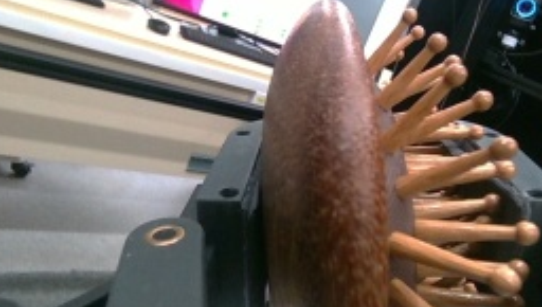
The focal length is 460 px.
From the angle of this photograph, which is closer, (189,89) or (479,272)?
(479,272)

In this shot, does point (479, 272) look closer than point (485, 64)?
Yes

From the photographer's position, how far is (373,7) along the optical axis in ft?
16.784

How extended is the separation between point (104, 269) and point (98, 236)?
0.174 m

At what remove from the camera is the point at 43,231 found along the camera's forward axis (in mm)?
1583

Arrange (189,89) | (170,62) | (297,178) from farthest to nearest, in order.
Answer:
(170,62)
(189,89)
(297,178)

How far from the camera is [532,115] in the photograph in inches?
50.37

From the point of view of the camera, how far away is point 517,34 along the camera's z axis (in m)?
1.317

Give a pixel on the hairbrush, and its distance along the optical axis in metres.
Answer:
[333, 204], 0.069 metres

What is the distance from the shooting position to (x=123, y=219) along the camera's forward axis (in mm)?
1797

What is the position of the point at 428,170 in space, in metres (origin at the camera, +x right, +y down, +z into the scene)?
(0.031, 0.003, 0.088)

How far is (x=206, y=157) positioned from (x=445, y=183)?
1.496 m

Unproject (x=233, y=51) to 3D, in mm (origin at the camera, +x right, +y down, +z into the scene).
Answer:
(-122, -346, 1564)

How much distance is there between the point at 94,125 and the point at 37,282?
0.474 m

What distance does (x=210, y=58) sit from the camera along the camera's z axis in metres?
1.412

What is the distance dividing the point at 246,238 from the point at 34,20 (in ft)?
4.012

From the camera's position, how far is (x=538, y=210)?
79 millimetres

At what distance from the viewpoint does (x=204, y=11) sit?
65.26 inches
